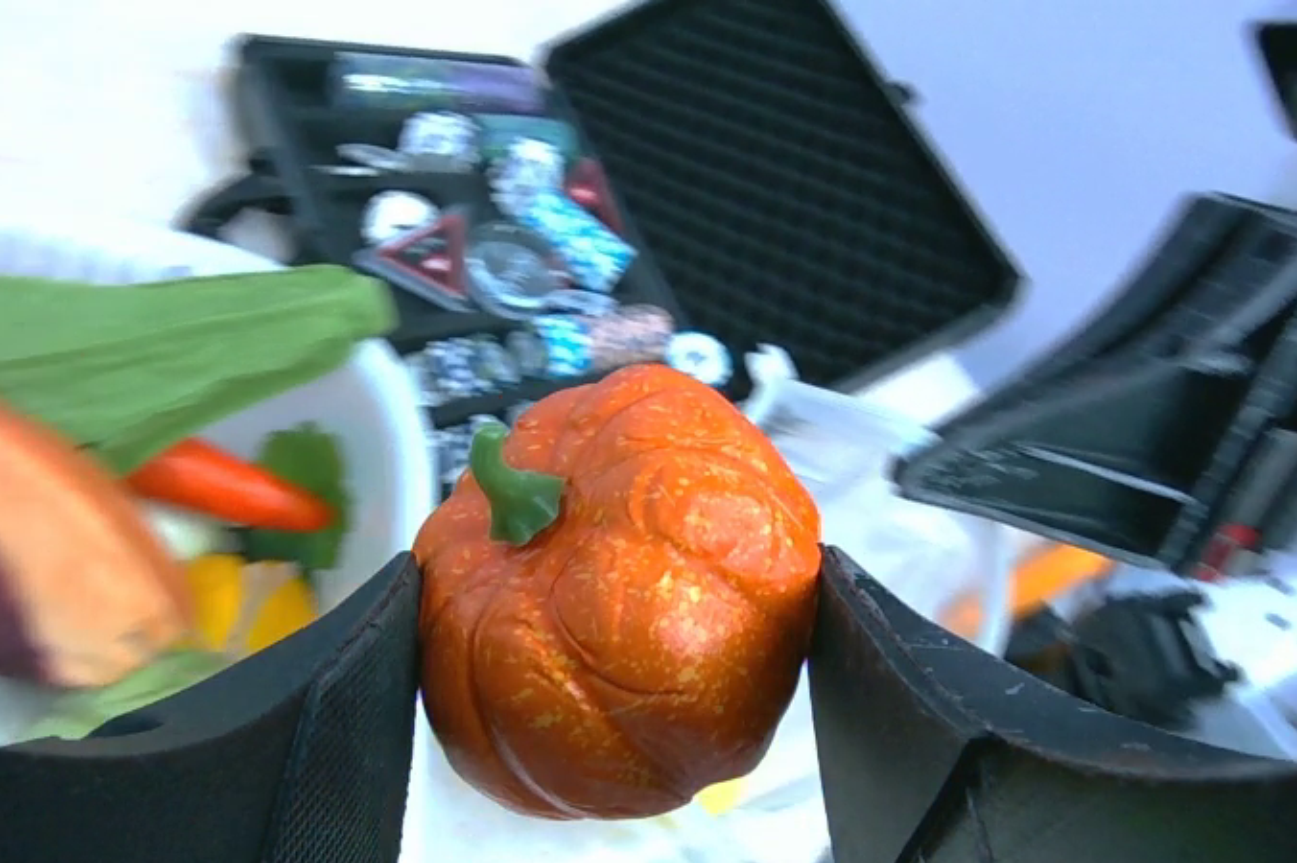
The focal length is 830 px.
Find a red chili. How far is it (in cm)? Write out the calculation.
Pixel: (194, 478)
Edge pixels: (224, 518), (241, 459)
Size in pixels = √((241 - 224)² + (518 - 459)²) = 61 px
True size ≈ 2.5 cm
Depth = focal length × true size / size in pixels = 830 × 2.5 / 61 = 34.0 cm
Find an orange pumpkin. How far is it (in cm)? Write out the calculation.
Pixel: (618, 545)
Edge pixels: (605, 378), (634, 816)
Size in pixels = √((634 - 605)² + (816 - 378)²) = 439 px
True size ≈ 6.9 cm
Depth = focal length × true size / size in pixels = 830 × 6.9 / 439 = 13.0 cm
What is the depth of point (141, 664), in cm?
23.6
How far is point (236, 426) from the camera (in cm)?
35.3
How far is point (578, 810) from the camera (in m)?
0.121
